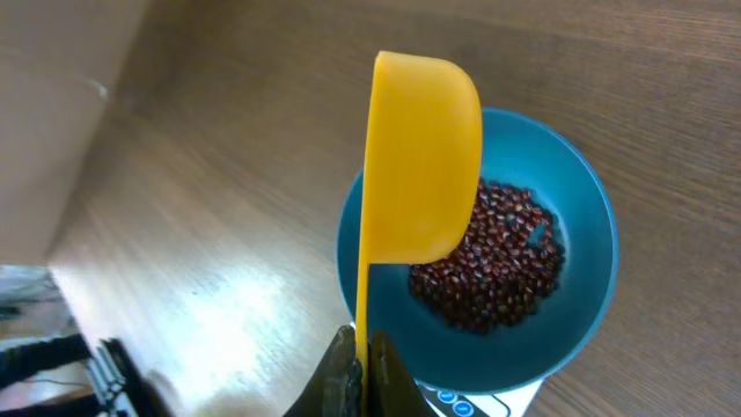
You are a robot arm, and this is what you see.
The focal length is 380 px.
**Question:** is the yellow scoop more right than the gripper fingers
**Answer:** yes

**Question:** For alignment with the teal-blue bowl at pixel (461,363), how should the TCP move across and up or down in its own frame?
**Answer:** Go 59 millimetres right and 119 millimetres down.

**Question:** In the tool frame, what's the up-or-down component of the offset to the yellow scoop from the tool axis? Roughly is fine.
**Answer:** 45 millimetres up relative to the gripper axis.

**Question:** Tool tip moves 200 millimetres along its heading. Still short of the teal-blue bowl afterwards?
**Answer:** no

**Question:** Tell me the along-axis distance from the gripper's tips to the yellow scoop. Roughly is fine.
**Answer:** Something like 27 millimetres.

